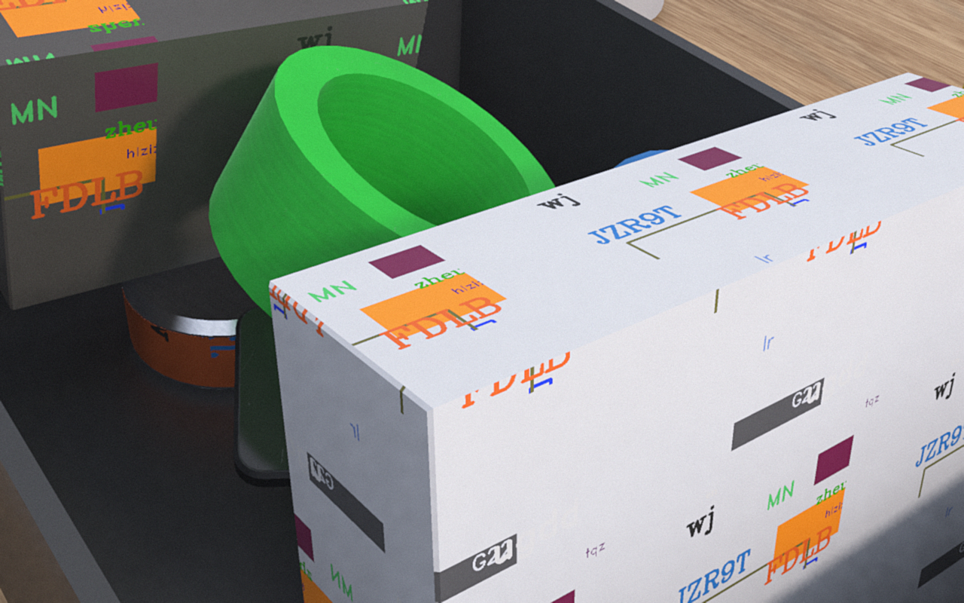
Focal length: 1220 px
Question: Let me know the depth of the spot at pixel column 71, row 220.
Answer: 41.0 centimeters

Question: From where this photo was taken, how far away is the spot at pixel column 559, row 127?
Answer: 56.2 centimeters

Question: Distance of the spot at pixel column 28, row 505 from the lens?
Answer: 27.6 centimeters

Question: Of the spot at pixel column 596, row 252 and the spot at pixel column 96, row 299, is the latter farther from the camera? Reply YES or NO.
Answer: YES

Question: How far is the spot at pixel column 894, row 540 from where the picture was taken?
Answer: 34.0 centimeters

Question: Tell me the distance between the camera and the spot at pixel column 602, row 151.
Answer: 54.1 centimeters

